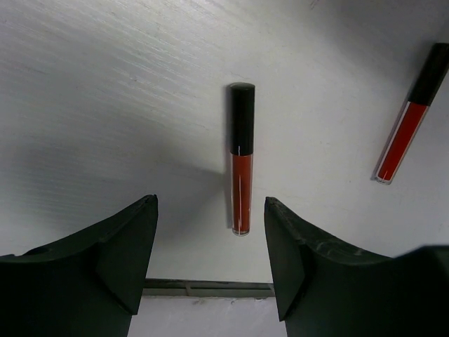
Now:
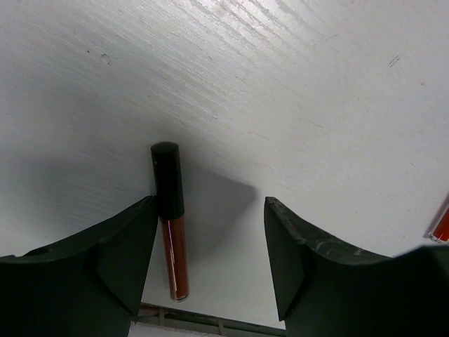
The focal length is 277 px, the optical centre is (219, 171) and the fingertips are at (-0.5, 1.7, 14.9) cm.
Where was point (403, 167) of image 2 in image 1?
[339, 113]
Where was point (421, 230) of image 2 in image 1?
[366, 174]
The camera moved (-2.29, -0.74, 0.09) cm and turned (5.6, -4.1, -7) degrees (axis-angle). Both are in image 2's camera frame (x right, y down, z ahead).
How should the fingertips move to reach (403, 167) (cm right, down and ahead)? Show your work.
Same point in image 1: (339, 113)
Lens distortion: small
Corrected for the turn = (339, 113) rotated by (-5.6, 4.1, 7) degrees = (366, 156)
Parallax in x = 366 - 403 = -37 px
Pixels from centre = 366 - 219 = 147 px
Depth = (focal length * move right - pixels from centre * move ahead) / parallax = (277 * (-2.29) - 147 * 0.09) / (-37) = (-634.33 - 13.23) / (-37) = -647.56 / (-37) = 17.5 cm
Right of the camera ≈ 11.8 cm
Down from the camera ≈ -0.2 cm
From the fingertips = (right, down, depth) - fingertips = (11.8, -0.2, 17.5) - (-0.5, 1.7, 14.9) = (12.3, -1.9, 2.6) cm
Between the fingers? no
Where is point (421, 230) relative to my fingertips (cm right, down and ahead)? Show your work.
Same point in image 1: (366, 174)
Lens distortion: small
Corrected for the turn = (366, 174) rotated by (-5.6, 4.1, 7) degrees = (391, 222)
Parallax in x = 391 - 421 = -30 px
Pixels from centre = 391 - 219 = 172 px
Depth = (focal length * move right - pixels from centre * move ahead) / parallax = (277 * (-2.29) - 172 * 0.09) / (-30) = (-634.33 - 15.48) / (-30) = -649.81 / (-30) = 21.7 cm
Right of the camera ≈ 16.1 cm
Down from the camera ≈ 4.7 cm
From the fingertips = (right, down, depth) - fingertips = (16.1, 4.7, 21.7) - (-0.5, 1.7, 14.9) = (16.6, 3.0, 6.8) cm
Between the fingers? no
